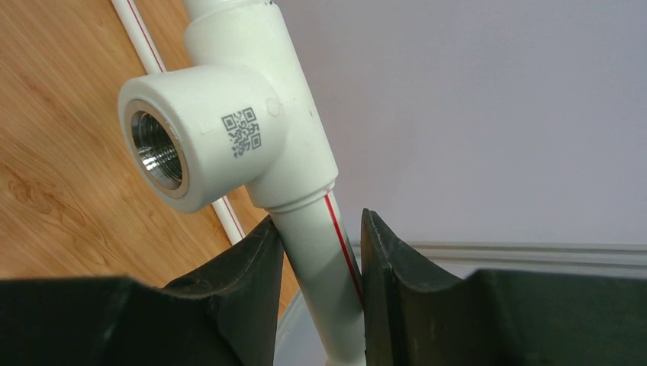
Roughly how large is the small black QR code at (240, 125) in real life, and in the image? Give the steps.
Real size: about 1.1 cm
Endpoints: (236, 111), (249, 150)
Apparent size = sqrt((249 - 236)^2 + (150 - 111)^2) = 41 px
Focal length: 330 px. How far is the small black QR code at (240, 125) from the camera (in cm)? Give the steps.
Depth = focal length * real size / apparent size = 330 * 1.1 / 41 = 8.9 cm
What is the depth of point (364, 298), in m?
0.12
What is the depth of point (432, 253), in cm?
63.8
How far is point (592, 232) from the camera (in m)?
0.48
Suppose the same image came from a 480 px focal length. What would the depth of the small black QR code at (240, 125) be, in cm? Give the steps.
Depth = focal length * real size / apparent size = 480 * 1.1 / 41 = 12.9 cm
